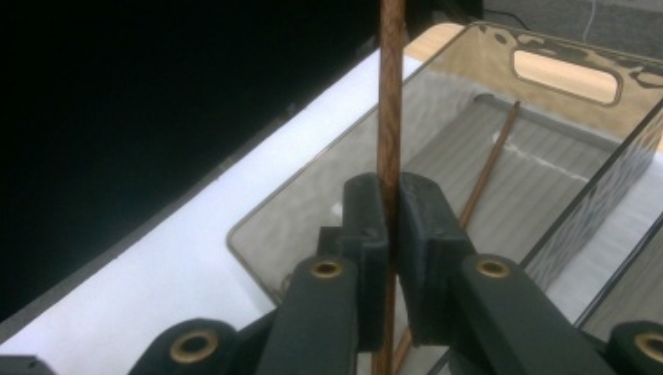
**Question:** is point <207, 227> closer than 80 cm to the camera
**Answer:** Yes.

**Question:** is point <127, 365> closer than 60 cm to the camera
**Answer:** Yes.

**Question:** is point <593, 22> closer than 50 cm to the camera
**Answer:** No.

